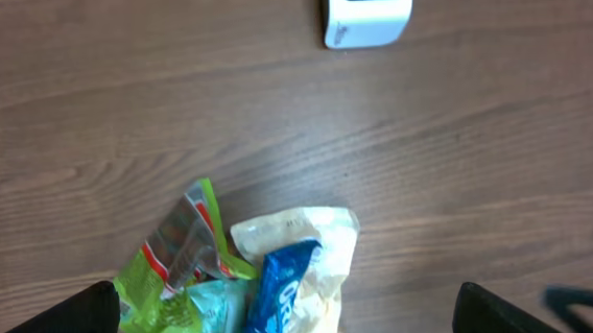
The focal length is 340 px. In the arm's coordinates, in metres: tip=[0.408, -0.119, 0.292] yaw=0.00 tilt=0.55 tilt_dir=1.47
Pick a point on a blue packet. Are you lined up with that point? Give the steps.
Blue packet: at (287, 260)
Spot straight below the gripper: (264, 238)
Gap right in the image: about 0.018 m
Gap up in the image: about -0.013 m
Image right, in the arm's axes = (cos(yaw), sin(yaw)) = (cos(0.00), sin(0.00)) = (1.000, 0.000)
Image up, in the arm's axes = (-sin(yaw), cos(yaw)) = (0.000, 1.000)
Move = gap right * image right + gap up * image up = 0.018 * (1.000, 0.000) + (-0.013) * (0.000, 1.000) = (0.018, -0.013) m
Goal = tip + move = (0.408, -0.119) + (0.018, -0.013) = (0.426, -0.132) m
Distance to move = sqrt(0.018^2 + (-0.013)^2) = 0.022 m
Lined up (within 0.02 m)? 0.022 >= 0.02, so no
